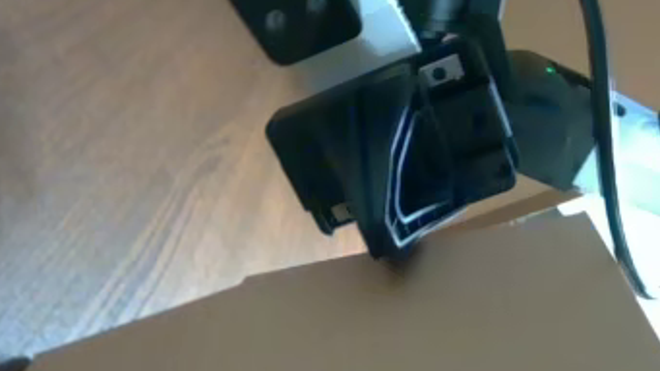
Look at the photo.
Compare the depth of the point at (175, 101) and the point at (390, 207); which is closer to the camera?
The point at (390, 207) is in front.
what depth is the point at (14, 116) at
That's 31.9 cm.
Depth to the point at (109, 281), please.
Close to 33.8 cm.
which is deeper the point at (448, 286) or the point at (210, 128)
The point at (210, 128) is further away.
Guess how far the point at (641, 33) is from the lens.
Roughly 80.9 cm from the viewpoint.
Measure the point at (641, 33) to the point at (448, 286), straight line.
75.8 cm
